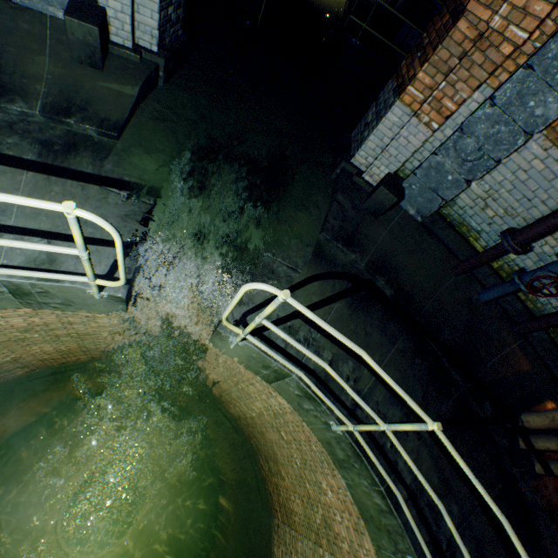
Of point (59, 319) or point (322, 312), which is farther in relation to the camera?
point (59, 319)

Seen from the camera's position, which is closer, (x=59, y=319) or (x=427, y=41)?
(x=427, y=41)

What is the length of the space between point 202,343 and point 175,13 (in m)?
4.85

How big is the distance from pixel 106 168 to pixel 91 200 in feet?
1.68

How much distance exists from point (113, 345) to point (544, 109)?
7445 mm

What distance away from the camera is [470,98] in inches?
136

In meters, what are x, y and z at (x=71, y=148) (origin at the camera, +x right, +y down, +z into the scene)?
(-2.35, -1.48, 3.17)

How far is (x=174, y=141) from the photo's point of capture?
12.9 ft

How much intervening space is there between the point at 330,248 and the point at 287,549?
20.8 feet

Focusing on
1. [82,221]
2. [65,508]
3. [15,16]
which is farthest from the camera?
[65,508]

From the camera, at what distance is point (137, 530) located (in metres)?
9.88

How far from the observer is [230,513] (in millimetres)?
9305

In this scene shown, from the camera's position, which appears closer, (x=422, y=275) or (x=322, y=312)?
(x=322, y=312)

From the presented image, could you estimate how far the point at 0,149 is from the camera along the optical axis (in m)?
2.84

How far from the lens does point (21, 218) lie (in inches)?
104

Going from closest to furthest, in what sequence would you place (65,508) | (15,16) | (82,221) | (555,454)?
(82,221), (15,16), (555,454), (65,508)

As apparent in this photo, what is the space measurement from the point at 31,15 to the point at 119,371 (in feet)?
24.4

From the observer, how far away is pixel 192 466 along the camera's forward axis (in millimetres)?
11180

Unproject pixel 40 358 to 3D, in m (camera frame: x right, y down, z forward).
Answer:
(-4.73, 1.58, 5.54)

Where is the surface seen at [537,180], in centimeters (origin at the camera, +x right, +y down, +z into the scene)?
(331, -127, 357)

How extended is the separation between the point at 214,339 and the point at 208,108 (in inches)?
149

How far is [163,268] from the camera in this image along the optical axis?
339 cm

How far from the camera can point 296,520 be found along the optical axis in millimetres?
5617
